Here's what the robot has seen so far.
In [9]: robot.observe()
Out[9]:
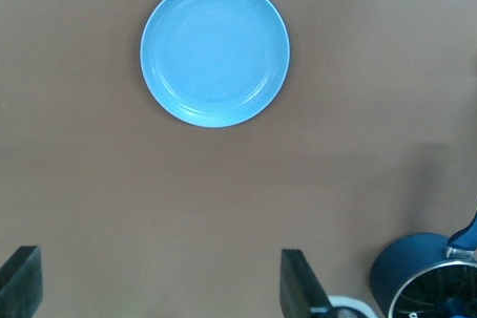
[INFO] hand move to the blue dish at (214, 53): 4.6 cm right, 9.3 cm up and 40.7 cm forward
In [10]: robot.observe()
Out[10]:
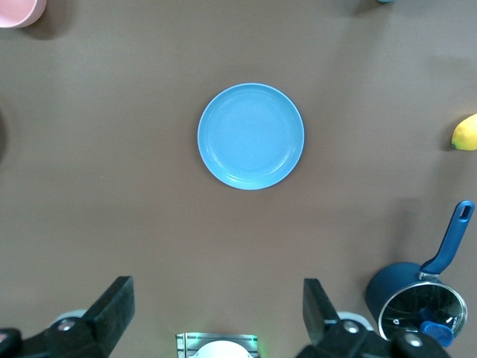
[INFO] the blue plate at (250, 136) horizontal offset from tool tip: 3.5 cm right
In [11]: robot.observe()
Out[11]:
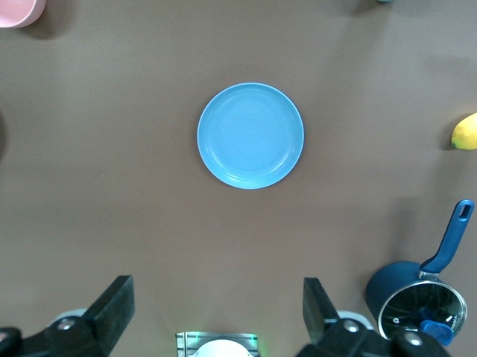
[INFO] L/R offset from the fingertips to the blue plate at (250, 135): 3.5 cm right
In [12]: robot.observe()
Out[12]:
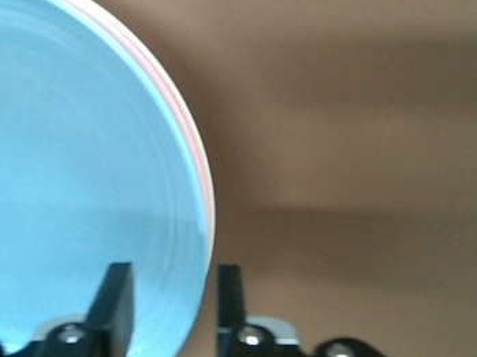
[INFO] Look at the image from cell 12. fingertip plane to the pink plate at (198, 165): 3.3 cm
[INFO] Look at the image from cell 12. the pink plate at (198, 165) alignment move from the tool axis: 0.7 cm right and 3.4 cm up
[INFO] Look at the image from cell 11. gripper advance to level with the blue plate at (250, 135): 40.4 cm
